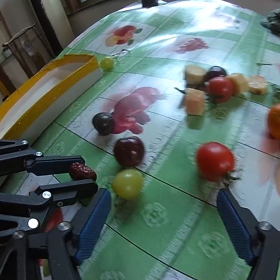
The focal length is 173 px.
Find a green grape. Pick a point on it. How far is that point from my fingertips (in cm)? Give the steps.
Where the fingertips would meet: pixel (162, 193), depth ~ 12.9 cm
Green grape: pixel (127, 183), depth ~ 13.1 cm
Forward = object depth - fingertip depth = 13.1 - 12.9 = 0.2 cm
Right of the fingertips ~ -2.7 cm
Down from the fingertips ~ -0.7 cm
Total distance = sqrt(forward**2 + right**2 + down**2) = sqrt(0.2**2 + (-2.7)**2 + (-0.7)**2) = 2.8 cm
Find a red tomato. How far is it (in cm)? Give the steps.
Pixel: (215, 161)
Edges: (198, 171), (229, 148)
Size in the image = sqrt((229 - 198)**2 + (171 - 148)**2) = 39 px
Actual size ~ 3.0 cm
Distance from the camera = focal length * actual size / size in the image = 173 * 3.0 / 39 = 13.3 cm
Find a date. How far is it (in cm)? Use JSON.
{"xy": [82, 171], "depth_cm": 14.4}
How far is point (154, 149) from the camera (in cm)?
17.0
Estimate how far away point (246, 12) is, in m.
0.384
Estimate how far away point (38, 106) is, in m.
0.194
